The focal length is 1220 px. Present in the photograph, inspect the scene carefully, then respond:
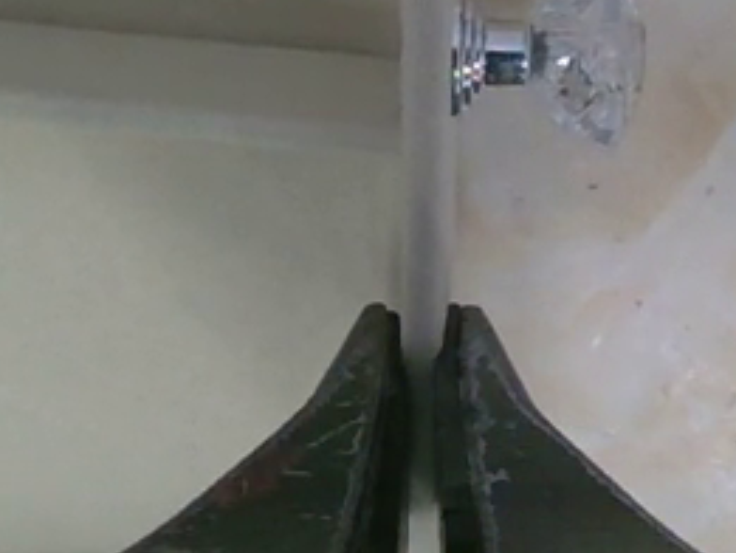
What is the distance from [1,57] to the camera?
0.444 feet

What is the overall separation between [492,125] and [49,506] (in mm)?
92

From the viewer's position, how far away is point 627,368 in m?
0.17

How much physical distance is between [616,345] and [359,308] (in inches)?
1.53

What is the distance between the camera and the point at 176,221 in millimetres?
156

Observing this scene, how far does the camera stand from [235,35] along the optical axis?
14.1cm

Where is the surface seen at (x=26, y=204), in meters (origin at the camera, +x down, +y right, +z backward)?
(-0.009, -0.043, -0.158)

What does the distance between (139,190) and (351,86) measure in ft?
0.12

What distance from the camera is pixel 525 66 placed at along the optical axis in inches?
5.61

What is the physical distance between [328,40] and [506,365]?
4.3cm

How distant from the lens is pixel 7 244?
162 millimetres

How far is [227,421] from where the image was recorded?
6.99 inches

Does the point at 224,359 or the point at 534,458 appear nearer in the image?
the point at 534,458

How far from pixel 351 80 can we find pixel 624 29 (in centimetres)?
3.6

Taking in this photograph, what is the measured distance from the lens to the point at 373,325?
0.441 feet

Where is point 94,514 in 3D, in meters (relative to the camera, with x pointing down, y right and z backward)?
(0.036, -0.041, -0.193)

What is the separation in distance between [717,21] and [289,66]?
52 millimetres

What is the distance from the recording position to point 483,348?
12.6 centimetres

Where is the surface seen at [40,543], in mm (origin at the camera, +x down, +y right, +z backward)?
(41, -50, -198)
